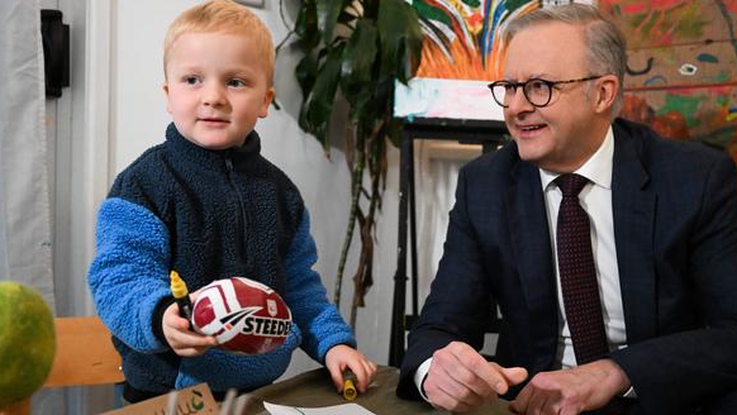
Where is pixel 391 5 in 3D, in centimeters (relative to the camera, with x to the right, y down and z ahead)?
(8, -67, 252)

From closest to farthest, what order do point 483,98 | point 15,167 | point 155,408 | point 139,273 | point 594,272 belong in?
1. point 155,408
2. point 139,273
3. point 594,272
4. point 15,167
5. point 483,98

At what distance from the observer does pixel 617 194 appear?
149 cm

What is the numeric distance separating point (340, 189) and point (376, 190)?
172mm

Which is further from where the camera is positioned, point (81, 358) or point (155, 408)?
point (81, 358)

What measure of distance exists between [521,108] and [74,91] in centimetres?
134

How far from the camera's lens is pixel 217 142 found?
3.83 ft

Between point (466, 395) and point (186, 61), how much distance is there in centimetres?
64

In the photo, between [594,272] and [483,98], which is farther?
[483,98]

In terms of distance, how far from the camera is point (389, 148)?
10.1ft

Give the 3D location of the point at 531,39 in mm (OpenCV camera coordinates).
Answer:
(337, -347, 1560)

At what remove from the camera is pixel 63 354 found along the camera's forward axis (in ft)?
4.87

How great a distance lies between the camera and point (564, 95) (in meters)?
1.56

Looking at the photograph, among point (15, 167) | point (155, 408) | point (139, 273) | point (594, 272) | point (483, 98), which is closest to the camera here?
point (155, 408)

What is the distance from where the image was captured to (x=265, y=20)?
2.63 m

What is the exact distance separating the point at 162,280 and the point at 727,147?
203cm

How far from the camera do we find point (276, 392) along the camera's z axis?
108 centimetres

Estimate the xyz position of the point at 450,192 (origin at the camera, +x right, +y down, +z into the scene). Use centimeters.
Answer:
(35, -6, 320)

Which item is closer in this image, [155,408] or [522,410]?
[155,408]

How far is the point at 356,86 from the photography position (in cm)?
262

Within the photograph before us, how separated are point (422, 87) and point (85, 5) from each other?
106 centimetres

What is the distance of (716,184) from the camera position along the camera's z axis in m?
1.47

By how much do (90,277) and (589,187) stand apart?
3.26 feet
